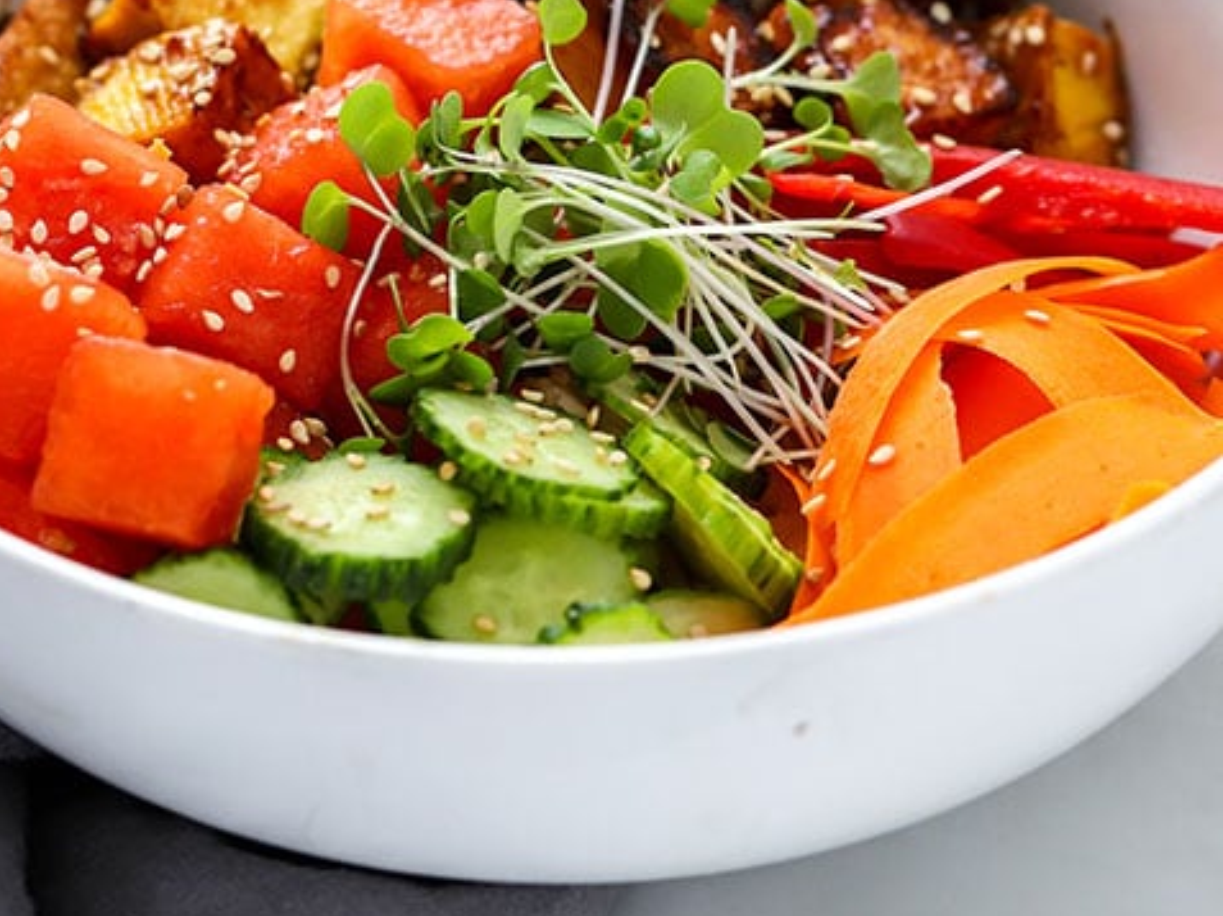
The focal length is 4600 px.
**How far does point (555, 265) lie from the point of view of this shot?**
54.0 cm

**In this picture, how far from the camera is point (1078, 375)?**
52.6 cm

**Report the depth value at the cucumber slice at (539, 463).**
50.9 cm

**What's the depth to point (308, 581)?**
49.8 cm

